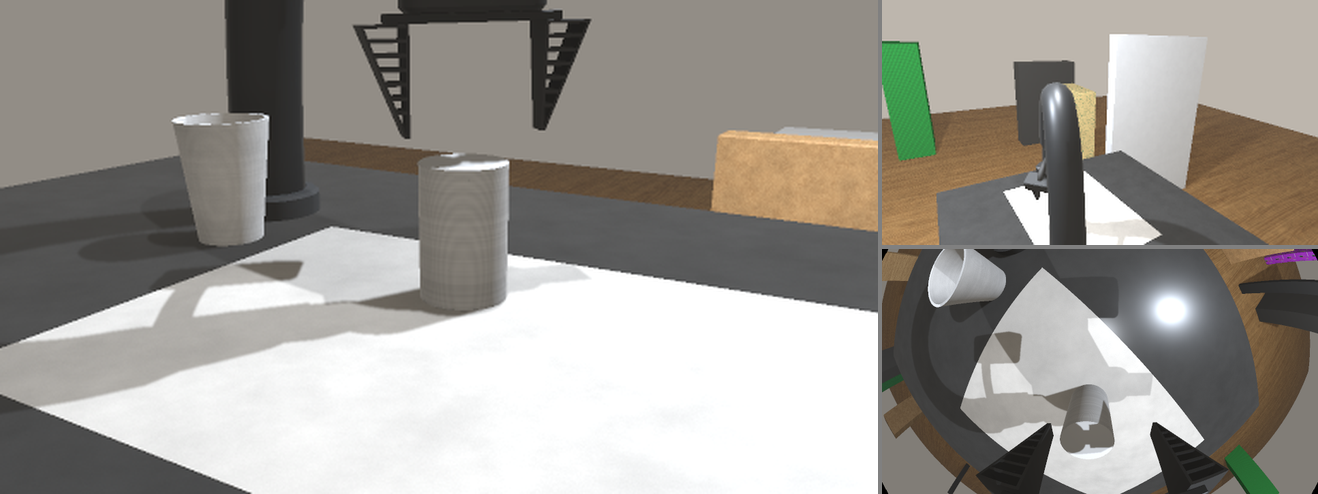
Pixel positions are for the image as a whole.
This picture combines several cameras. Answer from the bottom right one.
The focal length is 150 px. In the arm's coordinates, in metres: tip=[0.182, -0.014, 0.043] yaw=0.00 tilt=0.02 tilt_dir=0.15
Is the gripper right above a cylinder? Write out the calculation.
Cylinder: at (1088, 424)
Going straight down, the gripper lands at: (1099, 384)
Error right in the picture ≈ -0.013 m
Error up in the picture ≈ -0.003 m
Picture right, in the arm's axes = (cos(yaw), sin(yaw)) = (cos(0.00), sin(0.00)) = (1.000, 0.000)
Picture up, in the arm's axes = (-sin(yaw), cos(yaw)) = (0.000, 1.000)
Move = error right × picture right + error up × picture up = -0.013 × (1.000, 0.000) + (-0.003) × (0.000, 1.000) = (-0.013, -0.003) m
Goal = tip + move = (0.182, -0.014) + (-0.013, -0.003) = (0.169, -0.017) m
Distance to move = √((-0.013)² + (-0.003)²) = 0.013 m
Lined up (within 0.02 m)? 0.013 < 0.02, so yes
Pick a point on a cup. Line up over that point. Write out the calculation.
Cup: at (970, 281)
Going straight down, the gripper lands at: (1099, 384)
Error right in the picture ≈ -0.129 m
Error up in the picture ≈ 0.140 m
Picture right, in the arm's axes = (cos(yaw), sin(yaw)) = (cos(0.00), sin(0.00)) = (1.000, 0.000)
Picture up, in the arm's axes = (-sin(yaw), cos(yaw)) = (0.000, 1.000)
Move = error right × picture right + error up × picture up = -0.129 × (1.000, 0.000) + 0.140 × (0.000, 1.000) = (-0.129, 0.140) m
Goal = tip + move = (0.182, -0.014) + (-0.129, 0.140) = (0.053, 0.126) m
Distance to move = √((-0.129)² + 0.140²) = 0.190 m
Lined up already (within 0.02 m)? 0.190 ≥ 0.02, so no
